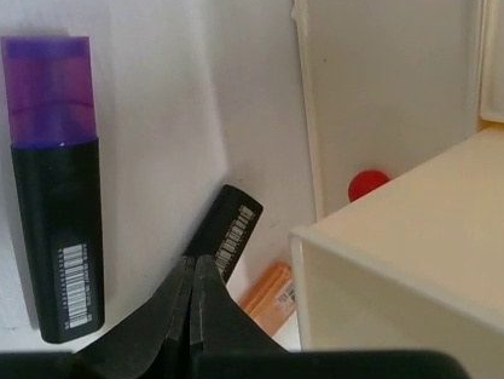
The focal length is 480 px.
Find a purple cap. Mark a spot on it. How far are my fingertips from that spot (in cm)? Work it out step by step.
Where the fingertips would meet: pixel (197, 265), depth ≈ 14.9 cm
Purple cap: pixel (48, 84), depth ≈ 14.1 cm
Forward = object depth − fingertip depth = 14.1 − 14.9 = -0.8 cm
Right of the fingertips ≈ -4.4 cm
Down from the fingertips ≈ -5.4 cm
Total distance = √(forward² + right² + down²) = √((-0.8)² + (-4.4)² + (-5.4)²) = 7.0 cm
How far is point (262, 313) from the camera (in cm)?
22.9
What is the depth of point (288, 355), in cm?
3.3
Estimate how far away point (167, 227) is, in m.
0.197
